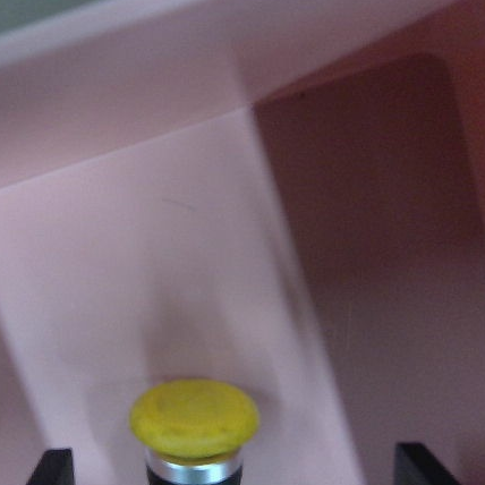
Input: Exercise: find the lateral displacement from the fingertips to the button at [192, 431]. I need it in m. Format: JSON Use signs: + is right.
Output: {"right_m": -0.012}
